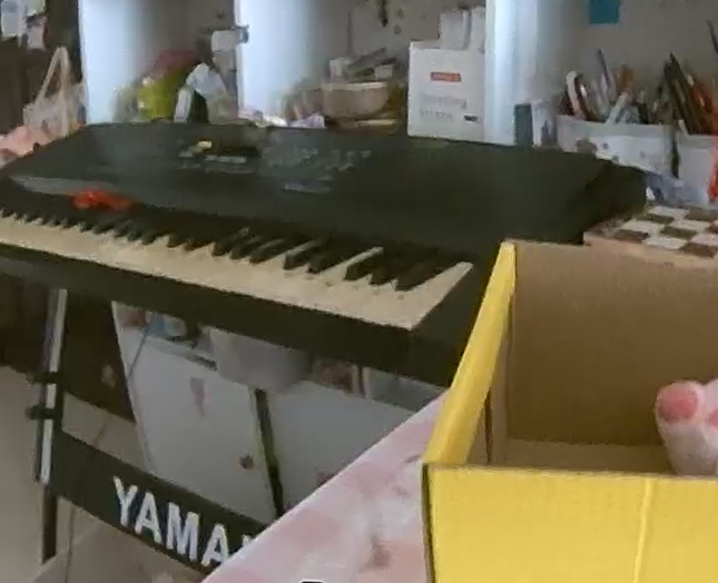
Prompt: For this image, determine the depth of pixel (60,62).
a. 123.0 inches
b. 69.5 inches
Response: b.

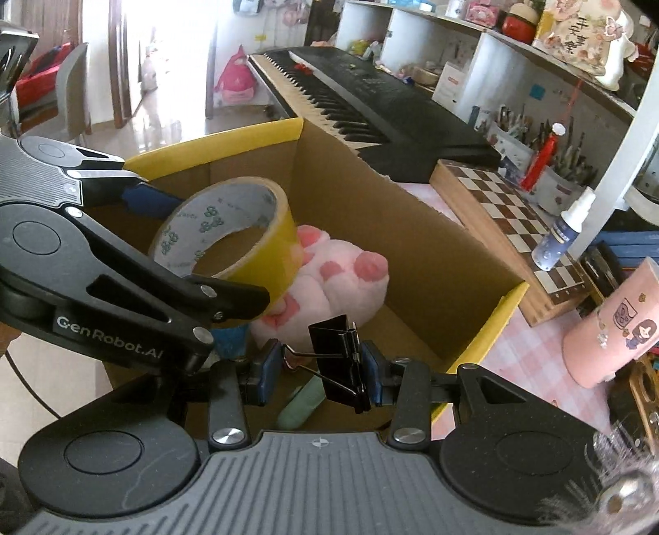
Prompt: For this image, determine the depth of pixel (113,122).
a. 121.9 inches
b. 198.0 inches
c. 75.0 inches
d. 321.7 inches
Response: c.

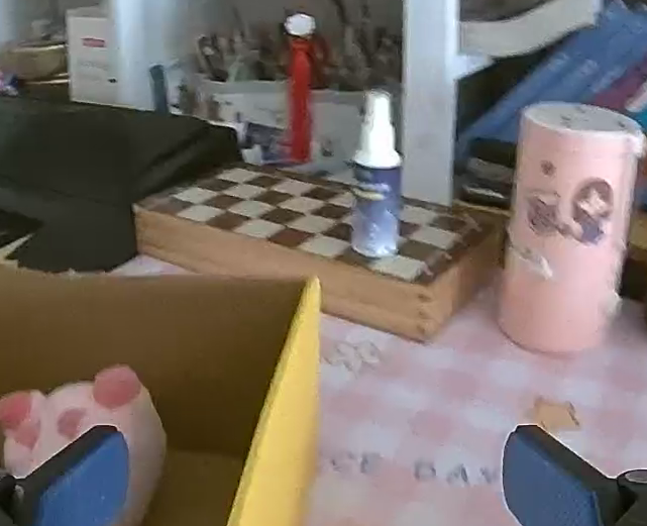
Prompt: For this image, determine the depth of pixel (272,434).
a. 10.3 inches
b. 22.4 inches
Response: a.

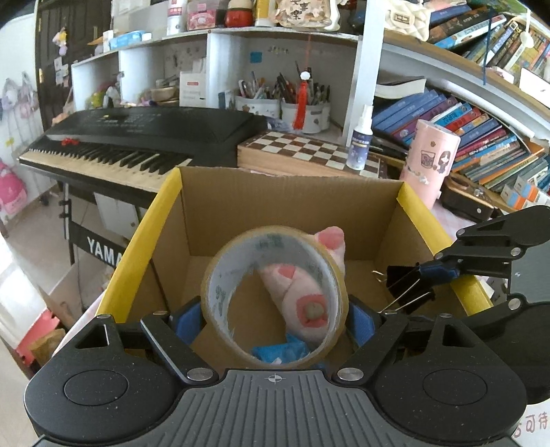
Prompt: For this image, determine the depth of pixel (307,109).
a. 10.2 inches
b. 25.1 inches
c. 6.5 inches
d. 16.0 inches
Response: b.

